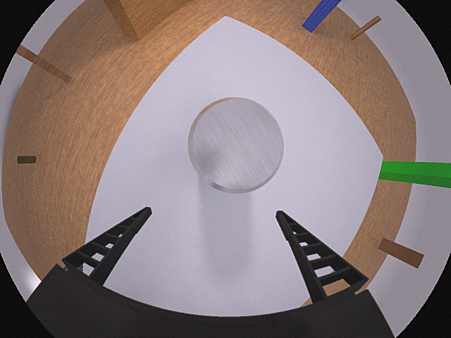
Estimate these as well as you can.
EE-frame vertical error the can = Up: 1.6 inches
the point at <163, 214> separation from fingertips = 5.7 inches
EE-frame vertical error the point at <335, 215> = Down: 4.3 inches
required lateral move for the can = Right
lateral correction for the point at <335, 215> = Right: 9.4 inches
